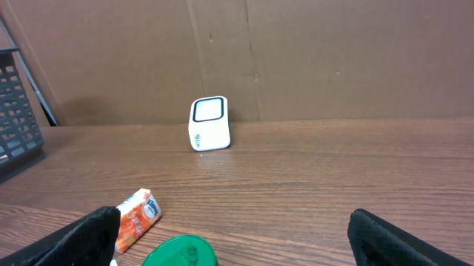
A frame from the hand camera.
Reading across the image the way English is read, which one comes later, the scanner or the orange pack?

the scanner

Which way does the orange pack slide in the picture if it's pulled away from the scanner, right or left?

left

